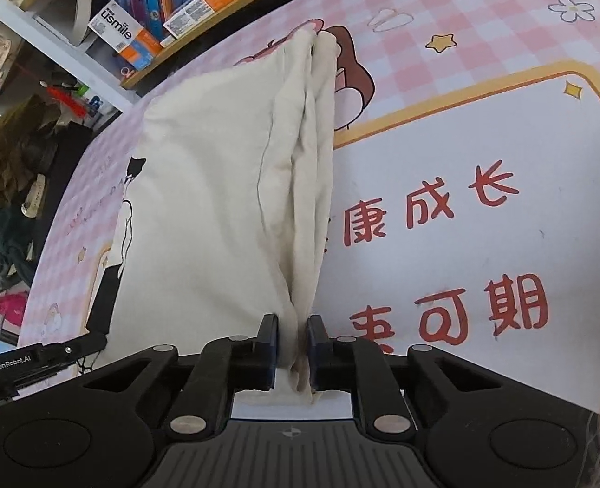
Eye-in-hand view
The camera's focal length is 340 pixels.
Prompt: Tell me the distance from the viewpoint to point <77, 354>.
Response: The camera is 225 mm from point <77, 354>.

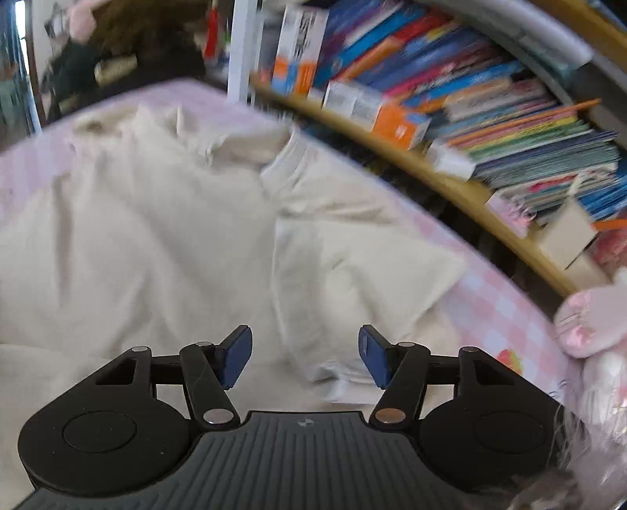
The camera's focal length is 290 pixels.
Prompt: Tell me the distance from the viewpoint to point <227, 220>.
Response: The camera is 263 mm from point <227, 220>.

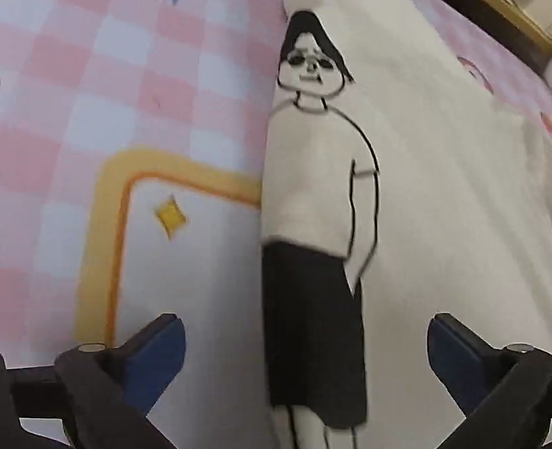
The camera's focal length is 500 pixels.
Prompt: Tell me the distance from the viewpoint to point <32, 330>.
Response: The camera is 139 mm from point <32, 330>.

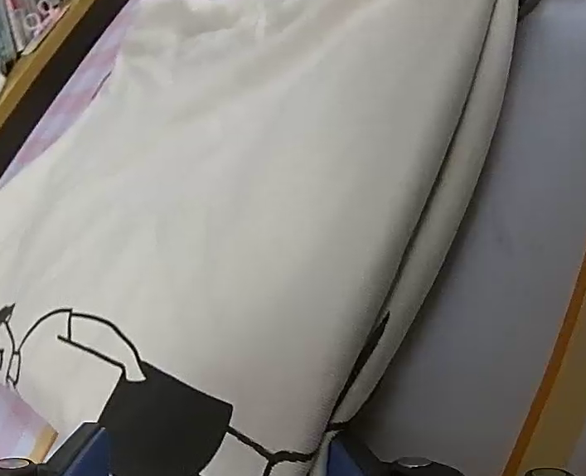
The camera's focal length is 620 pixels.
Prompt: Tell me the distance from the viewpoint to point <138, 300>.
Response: The camera is 227 mm from point <138, 300>.

